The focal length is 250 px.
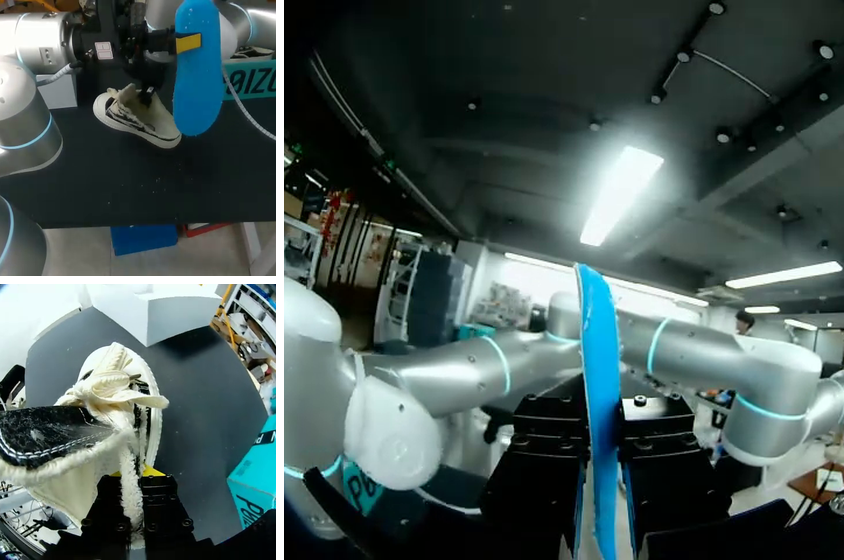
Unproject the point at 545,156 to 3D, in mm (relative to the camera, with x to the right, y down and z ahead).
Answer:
(-266, -1433, 2637)

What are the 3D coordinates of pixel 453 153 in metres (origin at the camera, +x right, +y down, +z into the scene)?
(-1.680, -1.826, 3.020)

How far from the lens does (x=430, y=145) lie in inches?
106.81

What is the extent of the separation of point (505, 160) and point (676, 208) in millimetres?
2291

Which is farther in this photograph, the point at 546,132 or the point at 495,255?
the point at 495,255

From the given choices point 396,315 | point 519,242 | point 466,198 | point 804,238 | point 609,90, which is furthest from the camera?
point 519,242

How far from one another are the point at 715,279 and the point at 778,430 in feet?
16.094

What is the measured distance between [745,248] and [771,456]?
3.642 m

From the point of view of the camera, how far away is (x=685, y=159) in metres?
2.048

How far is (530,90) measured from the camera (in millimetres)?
1816

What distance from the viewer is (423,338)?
159.8 centimetres

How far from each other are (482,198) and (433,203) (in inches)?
36.00

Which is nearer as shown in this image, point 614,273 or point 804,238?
point 804,238

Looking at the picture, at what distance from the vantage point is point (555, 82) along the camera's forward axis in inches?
65.65

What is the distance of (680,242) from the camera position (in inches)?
139.47

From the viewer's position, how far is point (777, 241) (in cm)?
221.6

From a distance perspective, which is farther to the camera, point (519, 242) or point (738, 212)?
point (519, 242)

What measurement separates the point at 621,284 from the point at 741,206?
2.799 meters

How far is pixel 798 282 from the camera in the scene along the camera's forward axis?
290.4 centimetres

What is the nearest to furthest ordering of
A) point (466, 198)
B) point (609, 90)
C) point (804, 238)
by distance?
point (609, 90)
point (804, 238)
point (466, 198)

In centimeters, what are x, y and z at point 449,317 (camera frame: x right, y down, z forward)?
(-87.0, 26.4, 169.8)

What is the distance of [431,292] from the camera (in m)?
1.661

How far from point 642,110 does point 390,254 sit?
4.488 metres
